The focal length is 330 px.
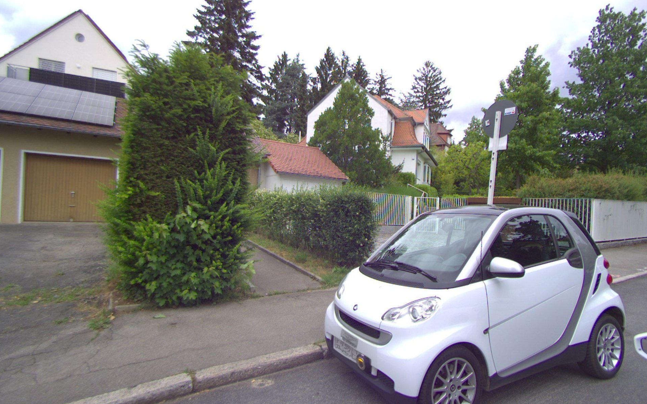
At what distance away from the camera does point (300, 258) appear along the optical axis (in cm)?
737

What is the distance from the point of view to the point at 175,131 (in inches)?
184

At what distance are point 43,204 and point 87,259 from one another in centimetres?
637

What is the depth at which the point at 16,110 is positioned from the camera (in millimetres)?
10471

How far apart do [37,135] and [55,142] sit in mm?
473

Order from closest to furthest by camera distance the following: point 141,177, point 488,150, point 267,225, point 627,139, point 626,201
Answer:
point 141,177 → point 488,150 → point 267,225 → point 626,201 → point 627,139

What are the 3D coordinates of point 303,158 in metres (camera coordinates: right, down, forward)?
(-0.90, -1.89, 15.02)

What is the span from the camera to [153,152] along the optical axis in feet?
14.8

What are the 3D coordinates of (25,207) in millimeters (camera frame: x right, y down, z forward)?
(-9542, 171, 10772)

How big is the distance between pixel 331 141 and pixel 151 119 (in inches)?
495

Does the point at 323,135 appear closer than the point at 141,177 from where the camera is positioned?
No

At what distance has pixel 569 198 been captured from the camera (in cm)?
1196

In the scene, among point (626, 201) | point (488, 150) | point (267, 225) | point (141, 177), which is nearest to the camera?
point (141, 177)

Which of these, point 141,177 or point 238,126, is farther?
point 238,126

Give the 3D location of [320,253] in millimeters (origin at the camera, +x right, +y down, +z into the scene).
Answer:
(-84, 1164, 7868)

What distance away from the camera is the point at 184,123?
464cm

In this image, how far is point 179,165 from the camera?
15.0 ft

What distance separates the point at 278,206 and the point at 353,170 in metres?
7.27

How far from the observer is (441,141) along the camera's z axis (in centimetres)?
5187

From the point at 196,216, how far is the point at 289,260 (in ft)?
9.22

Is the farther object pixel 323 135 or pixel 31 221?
pixel 323 135

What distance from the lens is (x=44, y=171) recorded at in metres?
11.0

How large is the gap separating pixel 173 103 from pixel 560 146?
2657 centimetres
